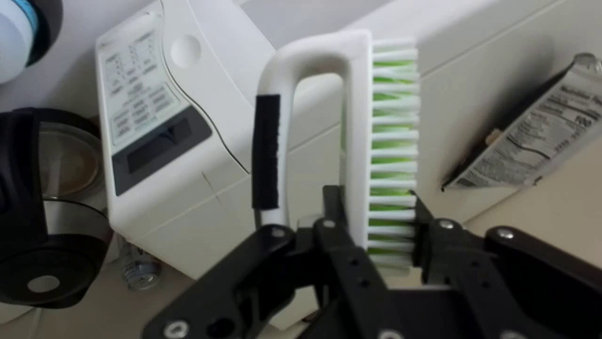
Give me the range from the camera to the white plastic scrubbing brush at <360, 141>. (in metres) 0.136 m
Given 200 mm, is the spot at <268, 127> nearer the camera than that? Yes
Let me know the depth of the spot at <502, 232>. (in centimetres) 12.0 cm
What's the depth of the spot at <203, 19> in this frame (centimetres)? 35.1 cm
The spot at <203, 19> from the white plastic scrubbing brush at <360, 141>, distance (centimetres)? 28.6 cm
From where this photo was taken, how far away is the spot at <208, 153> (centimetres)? 24.4 cm
